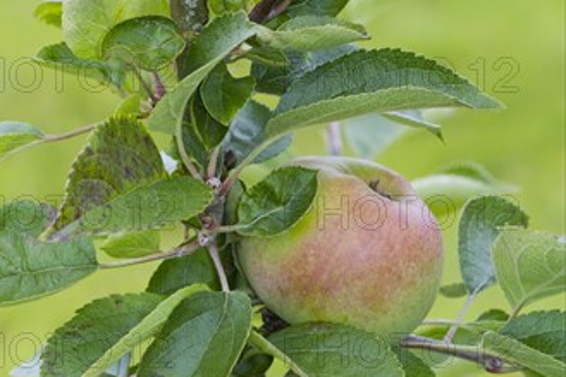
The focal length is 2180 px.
<question>What does the green leaf seen at (372, 90) measure lengthwise?
1. 7.6 cm 2. 12.0 cm</question>
<answer>1.</answer>
